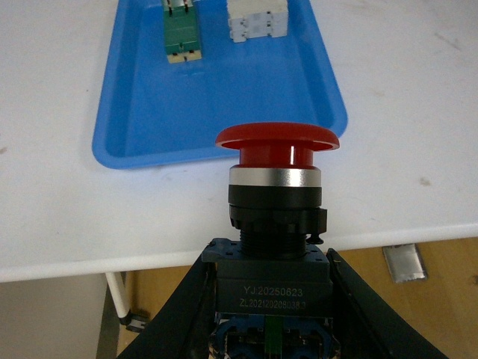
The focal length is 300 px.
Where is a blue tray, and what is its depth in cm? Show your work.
Pixel: (163, 112)
Endpoints: (103, 84), (336, 84)
Size in pixels = 336 - 103 = 233 px
True size ≈ 27.4 cm
Depth = focal length × true size / size in pixels = 300 × 27.4 / 233 = 35.3 cm
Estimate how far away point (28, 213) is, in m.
0.318
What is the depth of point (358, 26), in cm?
41.6
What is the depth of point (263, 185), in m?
0.082
